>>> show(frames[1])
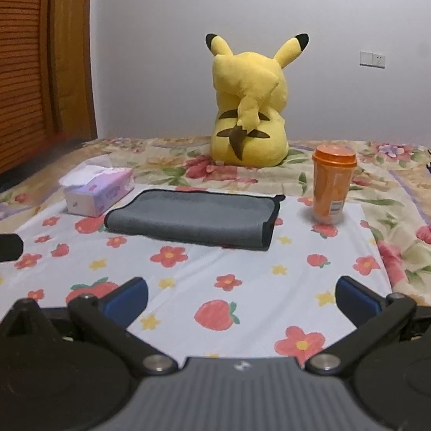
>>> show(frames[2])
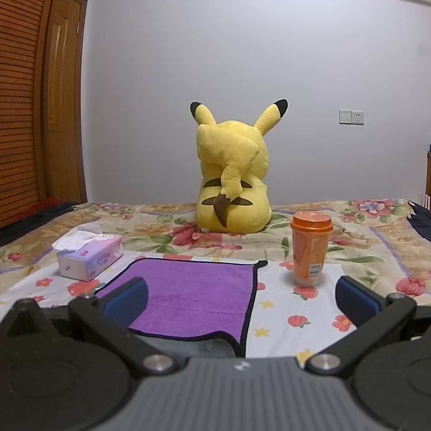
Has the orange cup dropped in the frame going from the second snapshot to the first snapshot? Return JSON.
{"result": "no"}

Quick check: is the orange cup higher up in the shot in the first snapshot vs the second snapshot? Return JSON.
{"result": "yes"}

